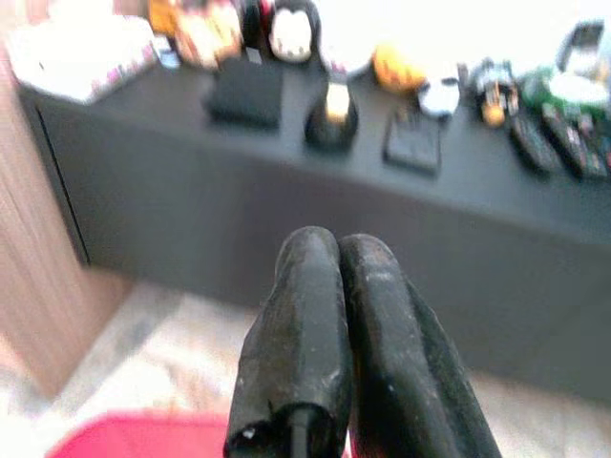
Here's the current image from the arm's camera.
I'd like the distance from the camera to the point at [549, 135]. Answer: Roughly 61.3 centimetres from the viewpoint.
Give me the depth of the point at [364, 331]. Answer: It's 6.1 centimetres away.
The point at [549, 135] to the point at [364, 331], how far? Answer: Best guess: 69.2 centimetres.
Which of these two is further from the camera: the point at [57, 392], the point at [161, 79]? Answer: The point at [57, 392], it's more distant.
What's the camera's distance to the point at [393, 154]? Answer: Close to 48.2 centimetres.
